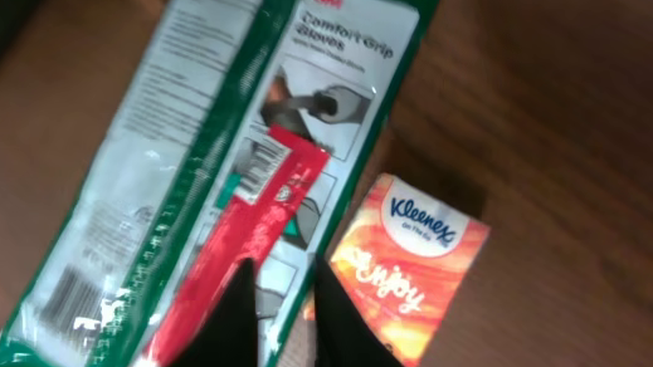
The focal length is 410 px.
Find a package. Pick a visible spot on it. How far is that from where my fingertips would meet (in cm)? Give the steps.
Where the fingertips would meet: at (276, 292), depth ≈ 9.5 cm
Package: at (410, 244), depth ≈ 17.3 cm
Forward = object depth - fingertip depth = 17.3 - 9.5 = 7.8 cm
Right of the fingertips ≈ 5.7 cm
Down from the fingertips ≈ 0.8 cm
Distance = √(forward² + right² + down²) = √(7.8² + 5.7² + 0.8²) = 9.7 cm
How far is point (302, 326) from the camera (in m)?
0.205
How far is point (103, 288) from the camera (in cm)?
20.6
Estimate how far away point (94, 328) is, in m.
0.203
